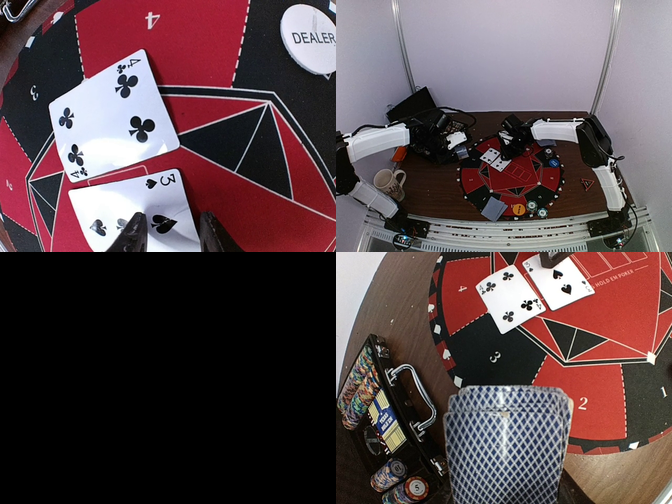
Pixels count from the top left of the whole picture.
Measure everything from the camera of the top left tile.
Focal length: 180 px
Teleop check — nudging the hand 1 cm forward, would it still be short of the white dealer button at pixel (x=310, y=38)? Yes.
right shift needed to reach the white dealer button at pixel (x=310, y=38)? Yes.
